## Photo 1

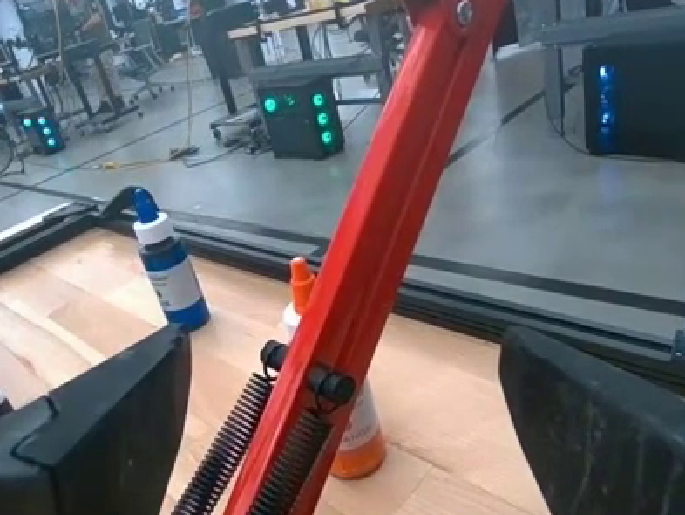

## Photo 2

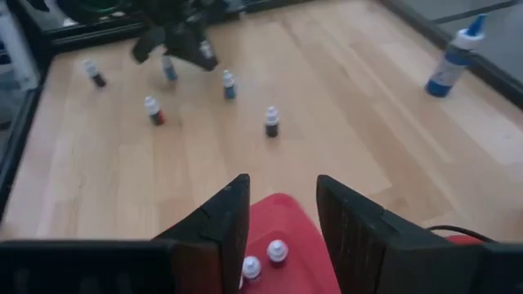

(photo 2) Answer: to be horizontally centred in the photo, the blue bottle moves left.
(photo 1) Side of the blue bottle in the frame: left.
